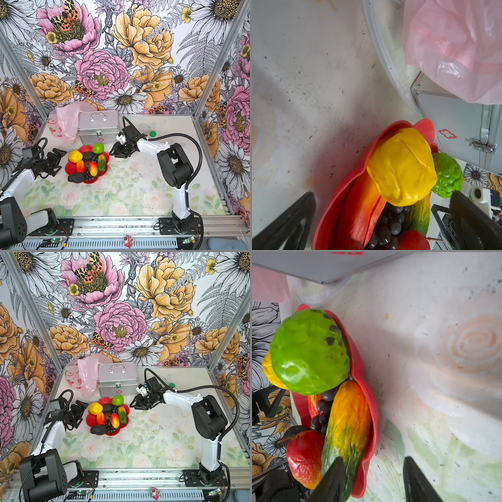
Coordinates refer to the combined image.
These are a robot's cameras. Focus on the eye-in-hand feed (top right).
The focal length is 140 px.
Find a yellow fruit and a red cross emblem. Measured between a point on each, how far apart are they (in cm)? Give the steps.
Yellow fruit: pixel (401, 166), depth ~ 12.9 cm
Red cross emblem: pixel (447, 134), depth ~ 29.3 cm
Difference across the image ~ 11.6 cm
Depth difference = 29.3 - 12.9 = 16.4 cm
Distance = sqrt(difference across the image**2 + depth difference**2) = sqrt(11.6**2 + 16.4**2) = 20.1 cm
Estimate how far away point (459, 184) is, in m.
0.24
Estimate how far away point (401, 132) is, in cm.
14.5
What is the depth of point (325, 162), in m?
0.16
